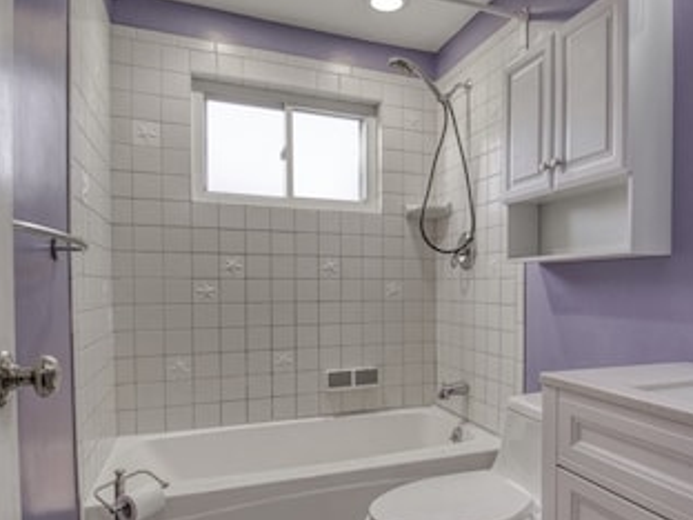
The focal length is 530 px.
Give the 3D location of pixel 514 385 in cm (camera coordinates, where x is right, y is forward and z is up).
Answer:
(74, 218, -55)

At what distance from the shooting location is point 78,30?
195 cm

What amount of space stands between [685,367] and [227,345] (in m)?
2.01

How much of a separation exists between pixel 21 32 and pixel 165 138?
1348 millimetres

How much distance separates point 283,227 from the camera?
2.77 meters

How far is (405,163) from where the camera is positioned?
295 centimetres

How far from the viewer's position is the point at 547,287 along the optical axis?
1.97 m

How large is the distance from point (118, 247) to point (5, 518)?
1.96m

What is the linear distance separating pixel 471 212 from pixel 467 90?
616 millimetres

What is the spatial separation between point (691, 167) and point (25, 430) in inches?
69.1

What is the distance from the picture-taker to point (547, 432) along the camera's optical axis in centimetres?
117

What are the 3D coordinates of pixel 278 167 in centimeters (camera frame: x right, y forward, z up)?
(-32, 291, 47)

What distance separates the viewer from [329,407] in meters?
2.78

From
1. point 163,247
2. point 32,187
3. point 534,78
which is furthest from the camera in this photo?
point 163,247

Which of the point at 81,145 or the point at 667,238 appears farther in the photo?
the point at 81,145

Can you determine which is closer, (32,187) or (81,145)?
(32,187)

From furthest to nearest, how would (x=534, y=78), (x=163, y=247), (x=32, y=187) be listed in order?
(x=163, y=247) > (x=534, y=78) > (x=32, y=187)

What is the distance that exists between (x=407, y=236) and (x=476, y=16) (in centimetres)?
113

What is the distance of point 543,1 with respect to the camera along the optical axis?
2.06 metres

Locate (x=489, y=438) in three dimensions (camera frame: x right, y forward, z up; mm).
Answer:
(661, 2272, -809)

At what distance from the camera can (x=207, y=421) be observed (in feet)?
8.62

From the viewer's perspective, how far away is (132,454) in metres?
2.35

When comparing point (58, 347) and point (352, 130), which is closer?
point (58, 347)
